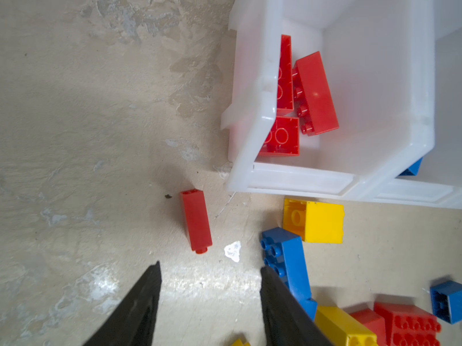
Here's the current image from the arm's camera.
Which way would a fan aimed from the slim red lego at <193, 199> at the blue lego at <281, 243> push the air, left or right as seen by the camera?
right
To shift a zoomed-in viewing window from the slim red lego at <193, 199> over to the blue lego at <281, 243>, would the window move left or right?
right
